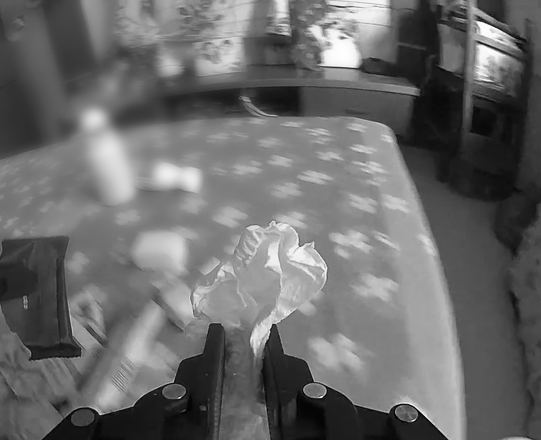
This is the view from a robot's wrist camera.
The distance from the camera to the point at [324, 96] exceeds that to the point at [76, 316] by 1.03 m.
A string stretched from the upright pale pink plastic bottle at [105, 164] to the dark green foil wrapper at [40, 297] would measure 0.33 m.
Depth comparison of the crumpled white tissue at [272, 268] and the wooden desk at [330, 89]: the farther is the wooden desk.
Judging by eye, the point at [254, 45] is 1.41 m from the camera.
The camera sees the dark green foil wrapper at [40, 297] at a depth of 0.14 m.
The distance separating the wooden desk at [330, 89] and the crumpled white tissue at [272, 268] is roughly 1.31 m.
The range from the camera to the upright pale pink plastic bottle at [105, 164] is 0.41 m.
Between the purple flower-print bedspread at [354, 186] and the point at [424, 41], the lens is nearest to the purple flower-print bedspread at [354, 186].
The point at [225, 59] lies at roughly 1.36 m from the camera.
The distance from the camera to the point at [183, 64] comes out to 1.41 m.
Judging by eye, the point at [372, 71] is 1.32 m from the camera.
